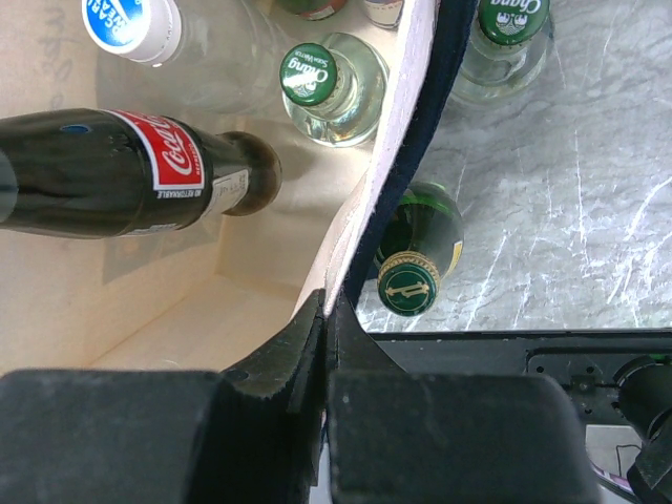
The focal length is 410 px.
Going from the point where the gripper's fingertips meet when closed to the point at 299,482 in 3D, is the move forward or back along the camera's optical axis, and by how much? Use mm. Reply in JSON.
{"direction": "back", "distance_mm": 75}

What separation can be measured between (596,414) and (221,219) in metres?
0.379

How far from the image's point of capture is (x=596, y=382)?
355 millimetres

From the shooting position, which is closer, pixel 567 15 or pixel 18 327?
pixel 18 327

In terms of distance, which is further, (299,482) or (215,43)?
(215,43)

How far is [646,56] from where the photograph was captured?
298mm

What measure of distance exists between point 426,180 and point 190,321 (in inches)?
8.78

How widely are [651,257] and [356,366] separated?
35.1 centimetres

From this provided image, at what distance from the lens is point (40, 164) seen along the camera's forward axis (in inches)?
5.42

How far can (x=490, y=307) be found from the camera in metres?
0.366

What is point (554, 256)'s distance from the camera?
345mm

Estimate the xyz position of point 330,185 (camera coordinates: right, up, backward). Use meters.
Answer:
(-0.012, 0.057, -0.366)

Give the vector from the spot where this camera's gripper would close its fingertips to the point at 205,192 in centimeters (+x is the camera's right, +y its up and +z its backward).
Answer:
(-6.4, 4.7, -5.7)

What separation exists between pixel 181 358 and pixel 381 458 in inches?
10.80

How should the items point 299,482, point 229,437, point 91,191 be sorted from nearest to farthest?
point 229,437 < point 299,482 < point 91,191

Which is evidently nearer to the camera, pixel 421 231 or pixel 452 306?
pixel 421 231

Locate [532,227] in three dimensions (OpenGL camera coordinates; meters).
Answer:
(0.157, 0.018, -0.343)

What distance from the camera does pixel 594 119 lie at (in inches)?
12.37

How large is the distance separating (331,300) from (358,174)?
24.7cm

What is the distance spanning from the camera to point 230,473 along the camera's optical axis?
3.9cm

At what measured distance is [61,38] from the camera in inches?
7.10

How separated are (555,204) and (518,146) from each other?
0.057 m

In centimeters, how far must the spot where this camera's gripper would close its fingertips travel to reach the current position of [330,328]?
4.3

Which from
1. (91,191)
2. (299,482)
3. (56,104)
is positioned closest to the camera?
(299,482)

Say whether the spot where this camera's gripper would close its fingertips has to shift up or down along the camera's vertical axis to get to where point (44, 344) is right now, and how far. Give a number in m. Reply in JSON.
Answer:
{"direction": "down", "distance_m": 0.032}

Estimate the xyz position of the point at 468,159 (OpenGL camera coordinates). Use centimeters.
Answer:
(10.3, 7.4, -34.0)

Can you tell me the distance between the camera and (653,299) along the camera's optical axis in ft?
1.108
